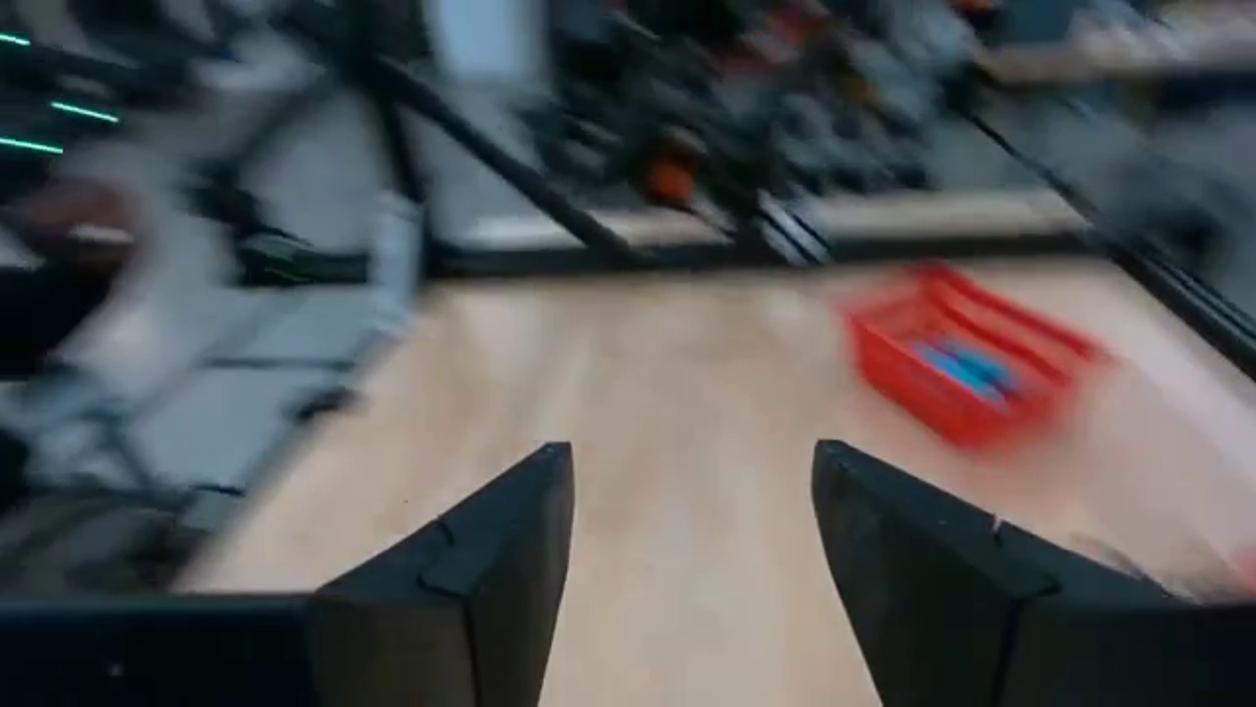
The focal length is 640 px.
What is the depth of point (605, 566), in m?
0.373
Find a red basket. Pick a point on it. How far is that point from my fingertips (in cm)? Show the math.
Where the fingertips would meet: pixel (693, 468), depth ~ 10.9 cm
Red basket: pixel (939, 307), depth ~ 52.1 cm
Ahead = object depth - fingertip depth = 52.1 - 10.9 = 41.2 cm
Right of the fingertips ~ 24.2 cm
Down from the fingertips ~ -6.1 cm
Total distance = sqrt(ahead**2 + right**2 + down**2) = sqrt(41.2**2 + 24.2**2 + (-6.1)**2) = 48.2 cm
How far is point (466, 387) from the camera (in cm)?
55.0
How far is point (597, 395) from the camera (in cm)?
51.9
